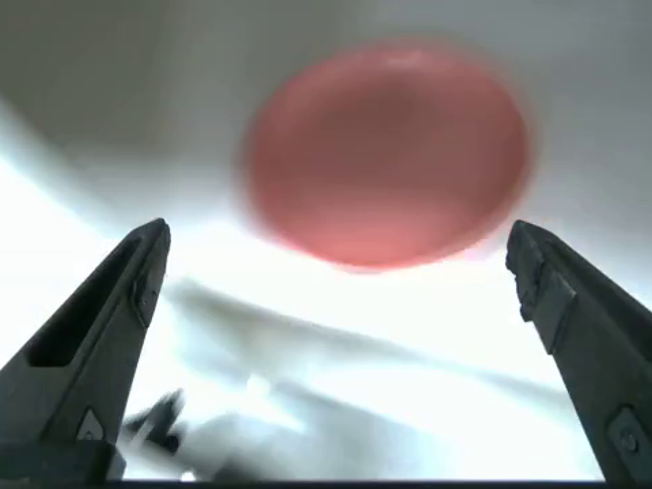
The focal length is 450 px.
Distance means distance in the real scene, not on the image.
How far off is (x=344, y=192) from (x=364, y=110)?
6.0cm

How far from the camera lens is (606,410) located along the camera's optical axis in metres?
0.083

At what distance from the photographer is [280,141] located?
28.0 centimetres

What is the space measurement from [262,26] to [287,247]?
0.631 feet

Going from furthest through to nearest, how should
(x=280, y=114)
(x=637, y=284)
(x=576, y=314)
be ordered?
(x=280, y=114)
(x=637, y=284)
(x=576, y=314)

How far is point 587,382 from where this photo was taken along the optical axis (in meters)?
0.089

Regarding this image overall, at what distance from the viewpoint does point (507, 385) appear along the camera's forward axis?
0.691 feet

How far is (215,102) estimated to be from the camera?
0.314 meters

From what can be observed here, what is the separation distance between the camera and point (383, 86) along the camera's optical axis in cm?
28.8

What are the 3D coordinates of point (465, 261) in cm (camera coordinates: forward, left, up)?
(22.6, -7.0, -0.9)

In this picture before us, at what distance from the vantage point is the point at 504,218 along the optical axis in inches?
9.18

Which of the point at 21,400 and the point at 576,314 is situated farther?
the point at 576,314

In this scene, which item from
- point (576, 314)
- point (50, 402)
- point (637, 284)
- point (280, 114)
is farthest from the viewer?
point (280, 114)

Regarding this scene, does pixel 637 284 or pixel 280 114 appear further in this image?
pixel 280 114

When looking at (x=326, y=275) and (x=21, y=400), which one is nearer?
(x=21, y=400)

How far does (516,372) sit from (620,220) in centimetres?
8.9

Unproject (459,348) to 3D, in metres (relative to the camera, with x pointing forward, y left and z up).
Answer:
(0.217, -0.065, -0.051)

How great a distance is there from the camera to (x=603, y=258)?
21.2 cm

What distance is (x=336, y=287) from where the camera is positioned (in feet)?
0.797

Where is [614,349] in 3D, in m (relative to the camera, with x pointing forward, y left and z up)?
(0.080, -0.052, -0.019)

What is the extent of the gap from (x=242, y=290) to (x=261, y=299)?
0.013 metres

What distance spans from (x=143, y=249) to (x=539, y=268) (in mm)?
95
